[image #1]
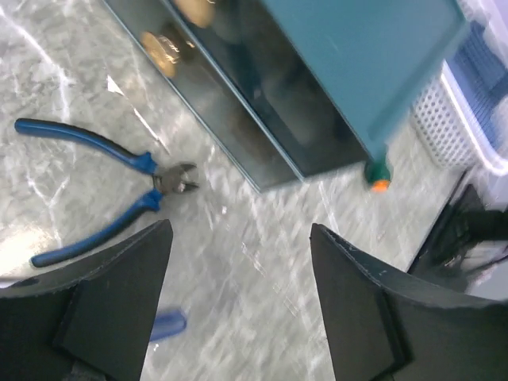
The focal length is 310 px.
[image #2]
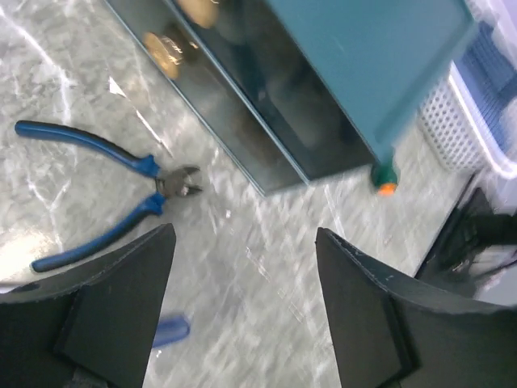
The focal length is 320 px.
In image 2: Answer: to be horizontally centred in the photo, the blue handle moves right.
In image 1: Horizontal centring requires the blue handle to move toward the right.
